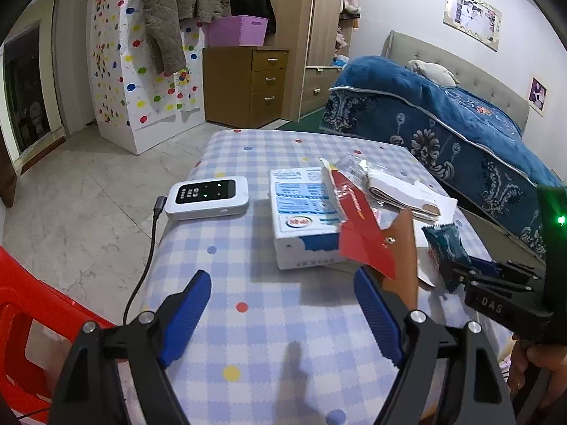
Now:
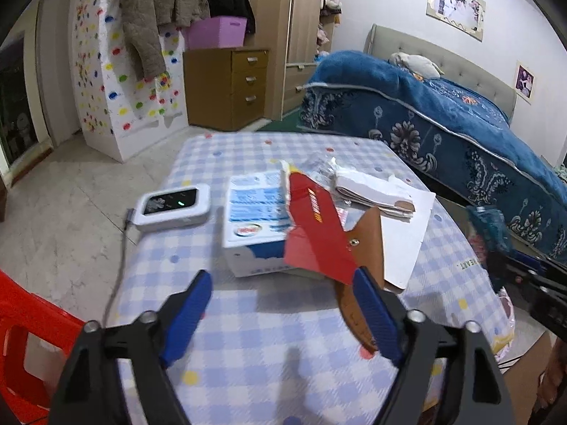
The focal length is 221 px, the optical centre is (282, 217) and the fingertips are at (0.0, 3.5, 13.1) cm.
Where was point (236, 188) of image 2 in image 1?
[279, 181]
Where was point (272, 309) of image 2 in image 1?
[316, 303]
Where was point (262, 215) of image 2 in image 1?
[309, 208]
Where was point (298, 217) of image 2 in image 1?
[347, 212]
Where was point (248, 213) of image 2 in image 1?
[295, 206]
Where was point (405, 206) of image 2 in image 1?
[432, 210]
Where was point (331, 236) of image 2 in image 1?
[371, 233]
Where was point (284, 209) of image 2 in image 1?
[329, 204]
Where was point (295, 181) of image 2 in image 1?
[337, 178]
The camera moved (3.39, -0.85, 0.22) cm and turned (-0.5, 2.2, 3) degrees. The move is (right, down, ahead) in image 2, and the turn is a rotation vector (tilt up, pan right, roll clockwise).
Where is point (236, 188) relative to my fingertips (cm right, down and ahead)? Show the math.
Same point in image 1: (279, 181)
Lens distortion: small
With the camera's turn undone = (279, 181) rotated by (0.5, -2.2, -3) degrees = (269, 179)
Shift in x = 269 − 236 = 33 px
Pixels from centre = 269 − 282 = -13 px
Depth = (focal length × move right − pixels from centre × move ahead) ÷ shift = (221 × 3.39 − (-13) × 0.22) ÷ 33 = (749.19 − (-2.86)) ÷ 33 = 752.05 ÷ 33 = 22.8 cm
Right of the camera = (x − centre x) × depth ÷ focal length = (236 − 282) × 22.8 ÷ 221 = -4.7 cm
Down from the camera = (y − centre y) × depth ÷ focal length = (188 − 217) × 22.8 ÷ 221 = -3.0 cm
From the fingertips = (right, down, depth) − fingertips = (-4.7, -3.0, 22.8) − (0.0, 3.5, 13.1) = (-4.7, -6.5, 9.7) cm
Between the fingers? no
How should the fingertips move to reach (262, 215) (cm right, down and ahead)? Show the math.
Same point in image 1: (309, 208)
Lens distortion: small
With the camera's turn undone = (309, 208) rotated by (0.5, -2.2, -3) degrees = (300, 205)
Shift in x = 300 − 262 = 38 px
Pixels from centre = 300 − 282 = 18 px
Depth = (focal length × move right − pixels from centre × move ahead) ÷ shift = (221 × 3.39 − 18 × 0.22) ÷ 38 = (749.19 − 3.96) ÷ 38 = 745.23 ÷ 38 = 19.6 cm
Right of the camera = (x − centre x) × depth ÷ focal length = (262 − 282) × 19.6 ÷ 221 = -1.8 cm
Down from the camera = (y − centre y) × depth ÷ focal length = (215 − 217) × 19.6 ÷ 221 = -0.2 cm
From the fingertips = (right, down, depth) − fingertips = (-1.8, -0.2, 19.6) − (0.0, 3.5, 13.1) = (-1.8, -3.7, 6.5) cm
Between the fingers? no
